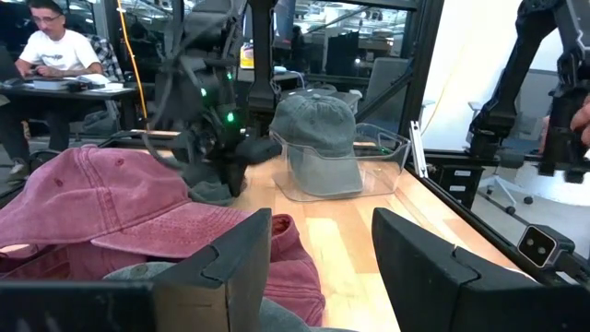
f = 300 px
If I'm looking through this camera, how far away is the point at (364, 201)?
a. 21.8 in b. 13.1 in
a
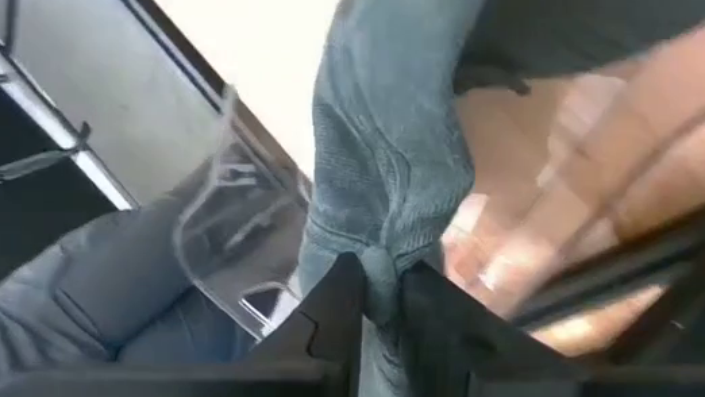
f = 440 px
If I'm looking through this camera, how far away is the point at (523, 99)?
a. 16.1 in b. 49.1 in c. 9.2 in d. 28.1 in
c
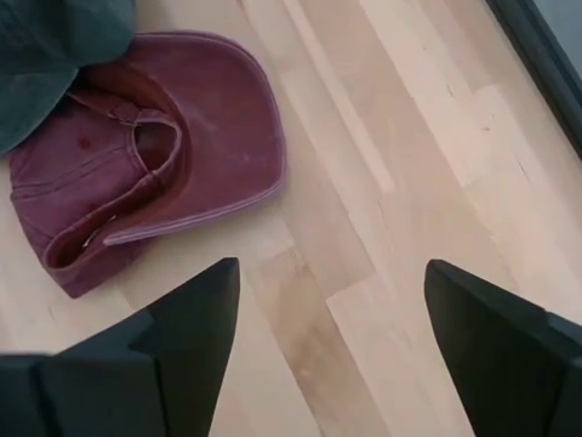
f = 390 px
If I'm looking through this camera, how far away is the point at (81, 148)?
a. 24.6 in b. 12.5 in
b
